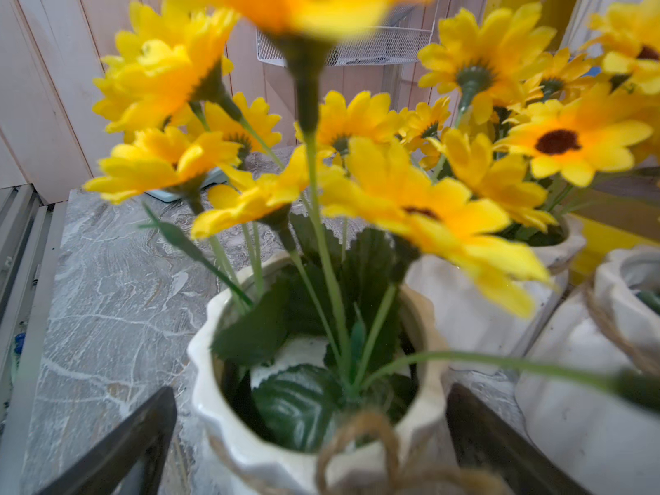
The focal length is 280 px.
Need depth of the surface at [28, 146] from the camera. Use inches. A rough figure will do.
about 15 in
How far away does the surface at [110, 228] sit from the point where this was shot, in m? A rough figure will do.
about 0.30 m
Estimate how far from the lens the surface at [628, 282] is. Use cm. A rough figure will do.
about 13 cm
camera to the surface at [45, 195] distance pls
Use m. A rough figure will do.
about 0.40 m
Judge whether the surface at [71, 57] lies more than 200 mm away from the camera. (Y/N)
Y
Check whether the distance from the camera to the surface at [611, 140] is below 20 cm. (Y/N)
Y
